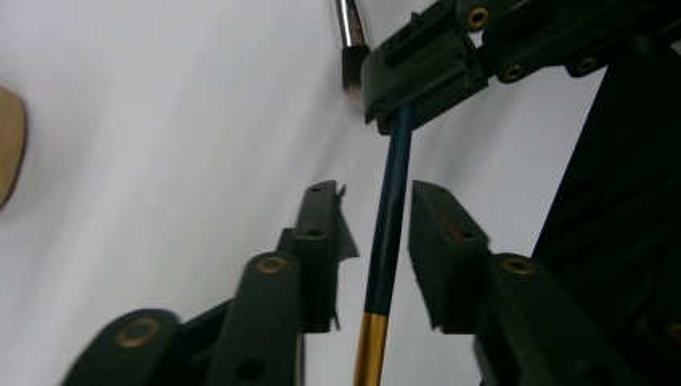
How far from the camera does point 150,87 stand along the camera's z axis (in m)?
0.192

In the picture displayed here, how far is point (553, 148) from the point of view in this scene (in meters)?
0.196

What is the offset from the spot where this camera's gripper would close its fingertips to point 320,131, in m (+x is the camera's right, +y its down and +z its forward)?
(-0.021, -0.042, 0.079)

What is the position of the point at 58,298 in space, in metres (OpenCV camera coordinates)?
(-0.155, 0.058, 0.190)

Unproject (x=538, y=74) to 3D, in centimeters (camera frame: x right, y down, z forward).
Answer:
(11.2, -6.7, 19.6)

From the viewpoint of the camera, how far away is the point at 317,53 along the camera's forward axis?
193 mm

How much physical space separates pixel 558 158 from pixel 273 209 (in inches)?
6.38

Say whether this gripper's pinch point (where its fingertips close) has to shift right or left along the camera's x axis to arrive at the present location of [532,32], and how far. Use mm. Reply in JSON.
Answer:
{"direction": "right", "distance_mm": 51}

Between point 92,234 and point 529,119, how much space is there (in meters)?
0.251

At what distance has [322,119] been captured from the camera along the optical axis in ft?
0.632

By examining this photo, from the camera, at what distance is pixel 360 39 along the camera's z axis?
0.594 ft

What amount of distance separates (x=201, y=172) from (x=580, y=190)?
220mm

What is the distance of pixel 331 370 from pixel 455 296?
144 mm

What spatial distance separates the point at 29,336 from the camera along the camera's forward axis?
190 millimetres

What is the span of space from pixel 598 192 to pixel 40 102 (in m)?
0.326

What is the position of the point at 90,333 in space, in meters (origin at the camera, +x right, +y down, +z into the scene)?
(-0.137, 0.077, 0.190)

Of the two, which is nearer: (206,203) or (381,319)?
(381,319)

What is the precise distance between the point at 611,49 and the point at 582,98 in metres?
0.113

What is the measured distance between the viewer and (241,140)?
192 mm

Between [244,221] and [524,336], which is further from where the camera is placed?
[244,221]

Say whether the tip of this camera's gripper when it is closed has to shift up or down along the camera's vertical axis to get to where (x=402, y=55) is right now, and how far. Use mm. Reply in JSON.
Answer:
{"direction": "up", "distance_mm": 45}

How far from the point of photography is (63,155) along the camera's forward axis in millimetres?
191

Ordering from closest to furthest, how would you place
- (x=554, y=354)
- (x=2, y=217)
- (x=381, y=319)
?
1. (x=554, y=354)
2. (x=381, y=319)
3. (x=2, y=217)

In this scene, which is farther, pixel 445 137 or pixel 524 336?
pixel 445 137

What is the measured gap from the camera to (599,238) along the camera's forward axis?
0.208 metres

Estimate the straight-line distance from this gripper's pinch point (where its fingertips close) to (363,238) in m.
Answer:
0.080

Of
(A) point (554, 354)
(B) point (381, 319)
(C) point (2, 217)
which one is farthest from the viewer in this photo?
(C) point (2, 217)
